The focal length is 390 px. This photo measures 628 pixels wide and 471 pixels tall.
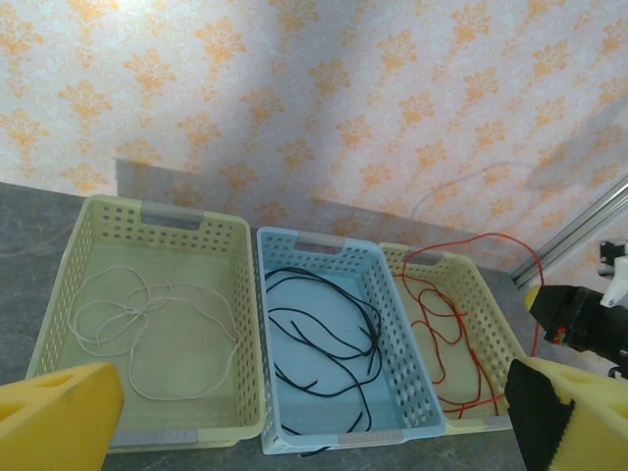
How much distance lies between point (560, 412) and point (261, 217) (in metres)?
0.61

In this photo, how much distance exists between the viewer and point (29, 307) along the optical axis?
44.2 centimetres

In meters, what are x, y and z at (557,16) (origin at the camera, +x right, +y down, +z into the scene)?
(0.318, -0.282, 0.489)

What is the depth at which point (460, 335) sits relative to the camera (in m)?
0.68

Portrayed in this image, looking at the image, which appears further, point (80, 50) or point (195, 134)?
point (195, 134)

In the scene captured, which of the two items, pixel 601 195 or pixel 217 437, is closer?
pixel 217 437

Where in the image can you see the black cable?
(330, 333)

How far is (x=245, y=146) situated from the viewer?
1.846 feet

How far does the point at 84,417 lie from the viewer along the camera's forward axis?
0.267 ft

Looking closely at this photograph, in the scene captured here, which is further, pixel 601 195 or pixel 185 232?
pixel 601 195

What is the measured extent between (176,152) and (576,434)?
0.56 metres

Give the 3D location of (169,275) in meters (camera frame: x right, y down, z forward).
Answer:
(-0.196, 0.054, 0.538)

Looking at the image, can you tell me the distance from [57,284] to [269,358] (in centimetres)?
23.3

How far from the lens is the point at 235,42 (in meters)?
0.46

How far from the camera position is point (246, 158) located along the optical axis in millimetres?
578

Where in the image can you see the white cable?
[147,325]

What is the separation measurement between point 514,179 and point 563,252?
0.26m

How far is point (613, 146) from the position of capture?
2.193 feet

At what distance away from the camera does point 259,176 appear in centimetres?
60.5
